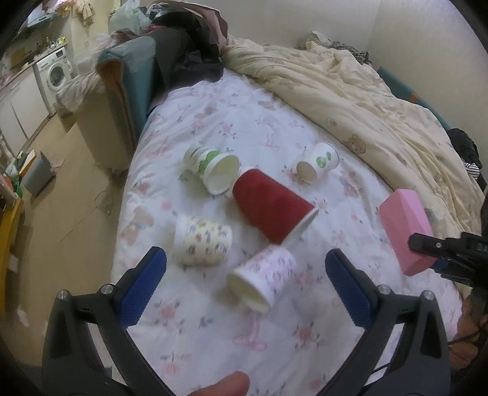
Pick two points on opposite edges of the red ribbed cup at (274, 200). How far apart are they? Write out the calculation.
Real span ~ 7.2 cm
Edges: (256, 226), (284, 186)
Apparent span = sqrt((284 - 256)**2 + (226 - 186)**2) = 49 px
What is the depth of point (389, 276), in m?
0.269
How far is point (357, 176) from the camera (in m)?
0.401
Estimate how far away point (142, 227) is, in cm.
24.5
